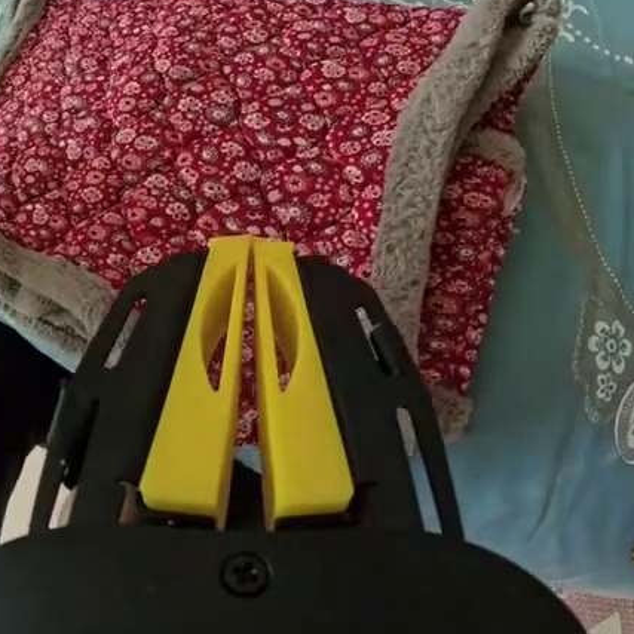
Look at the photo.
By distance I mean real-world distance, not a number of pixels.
Prompt: How far is pixel (x=550, y=146) located from pixel (x=529, y=250)?
Response: Somewhere around 91 mm.

Prompt: How much distance separates the camera from pixel (x=493, y=383)?
Response: Roughly 260 mm.

Prompt: What is the direct line distance between pixel (x=268, y=226) and pixel (x=49, y=125)?
Response: It's about 213 mm.

Prompt: Distance between pixel (x=226, y=221) and pixel (x=493, y=383) please
Response: They're about 198 mm apart.

